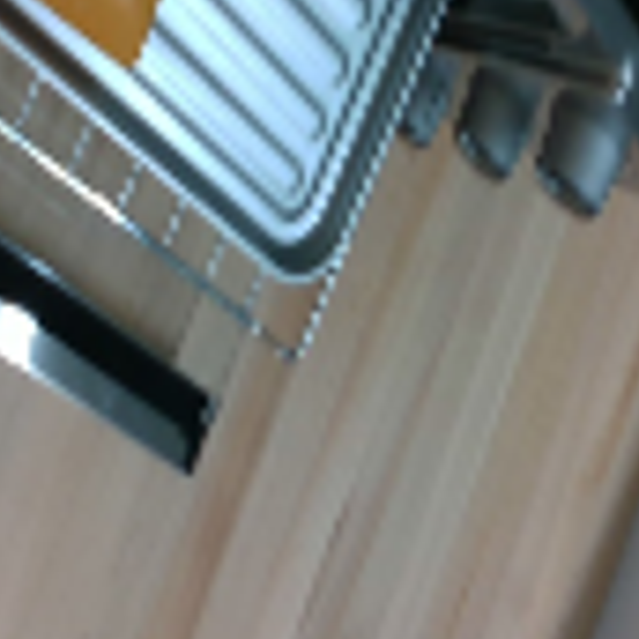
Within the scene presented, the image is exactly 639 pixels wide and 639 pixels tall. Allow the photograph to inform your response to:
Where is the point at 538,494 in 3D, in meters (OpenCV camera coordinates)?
(0.162, 0.097, 0.674)

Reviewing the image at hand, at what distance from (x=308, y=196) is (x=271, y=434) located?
0.158 meters

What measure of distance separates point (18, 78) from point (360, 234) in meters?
0.209

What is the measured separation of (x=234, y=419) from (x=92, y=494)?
0.084 metres

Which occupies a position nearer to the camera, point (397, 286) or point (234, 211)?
point (234, 211)

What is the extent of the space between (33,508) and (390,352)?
8.78 inches

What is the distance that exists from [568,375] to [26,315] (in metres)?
0.394

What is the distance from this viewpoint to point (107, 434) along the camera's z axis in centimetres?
50.4

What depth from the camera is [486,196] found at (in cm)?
60.3

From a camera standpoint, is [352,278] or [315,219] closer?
[315,219]

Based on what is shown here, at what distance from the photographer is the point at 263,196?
1.382 feet

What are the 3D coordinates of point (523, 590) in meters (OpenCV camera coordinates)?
(0.153, 0.152, 0.684)

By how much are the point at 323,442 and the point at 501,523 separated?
0.542 feet

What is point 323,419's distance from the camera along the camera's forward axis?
1.871 feet

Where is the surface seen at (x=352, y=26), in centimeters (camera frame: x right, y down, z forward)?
(1.6, -10.2, 42.5)

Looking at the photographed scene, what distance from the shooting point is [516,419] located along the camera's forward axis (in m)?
0.650

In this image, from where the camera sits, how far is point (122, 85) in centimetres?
38.1

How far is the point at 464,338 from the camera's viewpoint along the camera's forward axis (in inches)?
24.16

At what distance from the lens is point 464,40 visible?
1.441ft

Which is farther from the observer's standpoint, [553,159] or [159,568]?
[159,568]

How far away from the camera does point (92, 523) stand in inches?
20.05
